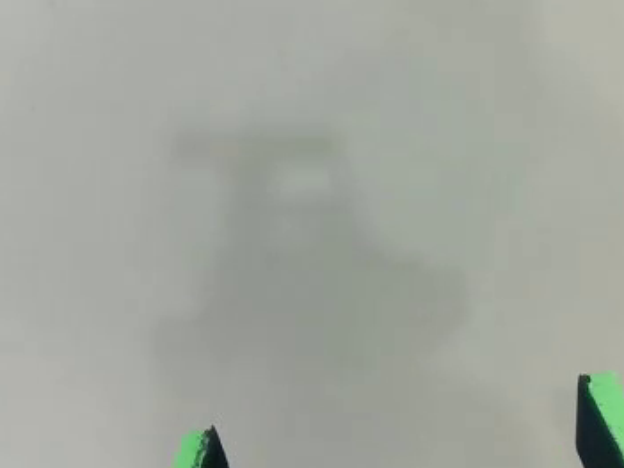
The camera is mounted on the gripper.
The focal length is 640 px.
Prompt: Please report the distance between the lens and the surface at x=45, y=251. Use a full sentence.
Response: Looking through the camera, the surface at x=45, y=251 is about 323 millimeters away.

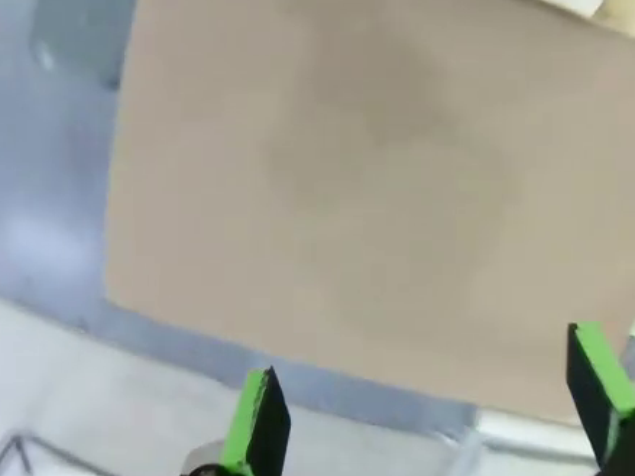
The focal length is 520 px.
Prompt: Please report the distance between the lens and the surface at x=450, y=261. Use a full sentence.
Response: Looking through the camera, the surface at x=450, y=261 is about 521 millimeters away.

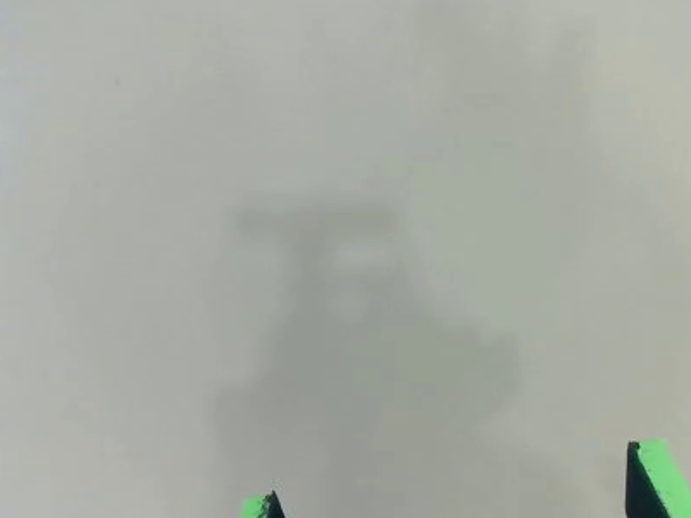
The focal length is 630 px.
Prompt: Please report the distance between the lens and the surface at x=619, y=174. Use a full sentence.
Response: Looking through the camera, the surface at x=619, y=174 is about 326 millimeters away.

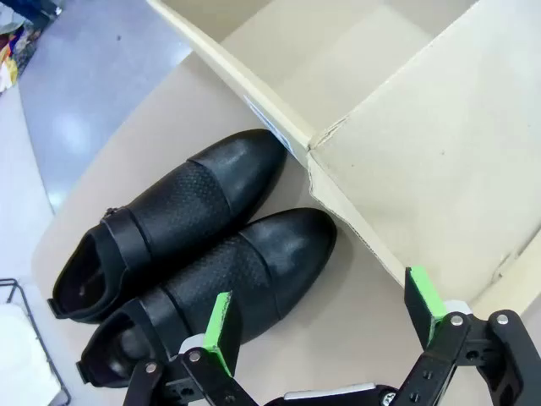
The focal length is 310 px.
Prompt: Please report the distance between the lens and the surface at x=189, y=229. Use a full sentence.
Response: Looking through the camera, the surface at x=189, y=229 is about 247 millimeters away.

